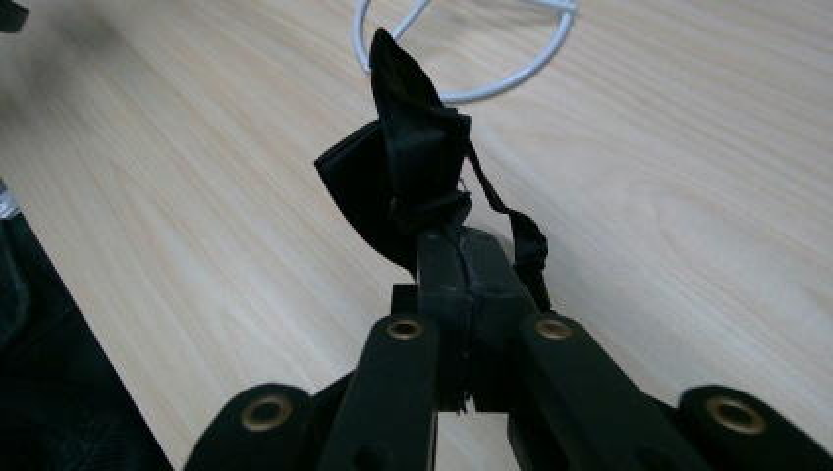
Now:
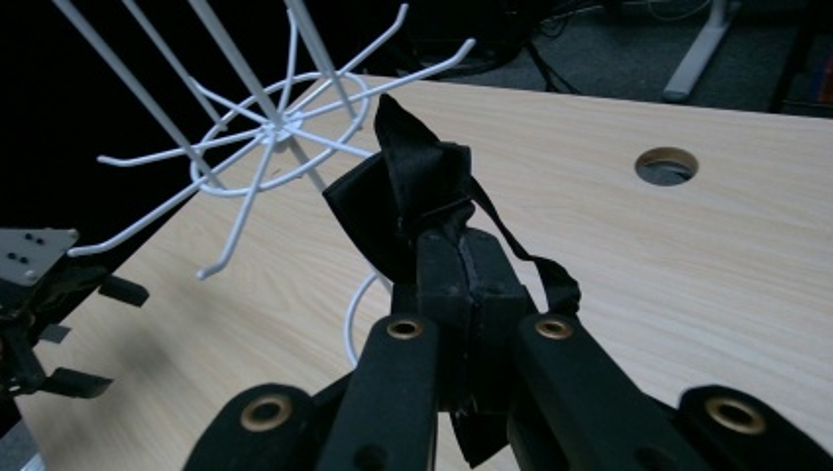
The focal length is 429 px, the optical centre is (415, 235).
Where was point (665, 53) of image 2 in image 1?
out of view
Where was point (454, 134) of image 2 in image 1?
out of view
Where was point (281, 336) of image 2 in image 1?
[269, 23]
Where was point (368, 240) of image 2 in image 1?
moved
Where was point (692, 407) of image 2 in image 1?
on the gripper
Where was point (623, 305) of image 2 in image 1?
[751, 27]
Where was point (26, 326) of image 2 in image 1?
out of view
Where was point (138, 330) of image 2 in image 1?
[80, 0]
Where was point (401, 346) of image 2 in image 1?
on the gripper
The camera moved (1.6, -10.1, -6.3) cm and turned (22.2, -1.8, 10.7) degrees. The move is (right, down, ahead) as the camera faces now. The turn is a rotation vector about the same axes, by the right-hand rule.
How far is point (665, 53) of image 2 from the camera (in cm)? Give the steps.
In image 1: out of view, so can't triangulate
Depth ≈ 147.4 cm
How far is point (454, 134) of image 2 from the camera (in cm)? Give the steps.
In image 1: out of view, so can't triangulate
Depth ≈ 49.9 cm
